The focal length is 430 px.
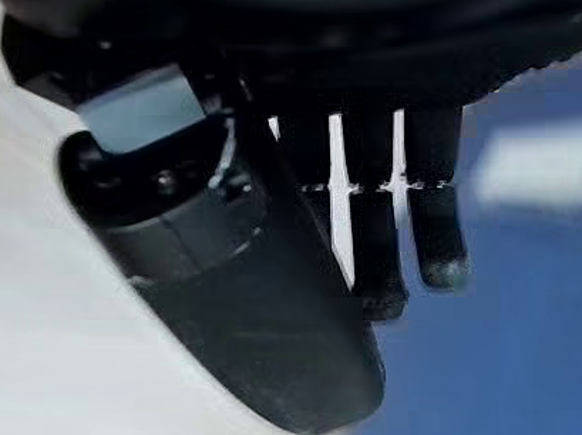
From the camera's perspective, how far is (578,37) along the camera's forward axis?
54 mm

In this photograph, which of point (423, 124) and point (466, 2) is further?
point (423, 124)

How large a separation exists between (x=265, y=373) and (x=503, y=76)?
0.059m

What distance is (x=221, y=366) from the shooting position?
69mm

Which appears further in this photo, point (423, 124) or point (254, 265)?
point (423, 124)

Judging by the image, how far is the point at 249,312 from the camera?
63 mm

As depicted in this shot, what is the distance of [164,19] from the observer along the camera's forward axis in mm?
50

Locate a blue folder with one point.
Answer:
(574,348)

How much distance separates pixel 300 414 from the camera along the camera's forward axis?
3.20 inches

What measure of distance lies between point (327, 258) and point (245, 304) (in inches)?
0.60

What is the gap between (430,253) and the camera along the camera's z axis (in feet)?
0.418

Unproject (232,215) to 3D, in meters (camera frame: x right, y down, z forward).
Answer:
(-0.007, 0.000, 0.055)

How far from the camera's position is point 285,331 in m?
0.066

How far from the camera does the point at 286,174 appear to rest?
61 millimetres

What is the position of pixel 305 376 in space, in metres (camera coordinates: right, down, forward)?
(0.002, 0.027, 0.074)

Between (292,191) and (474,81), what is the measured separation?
0.032 m
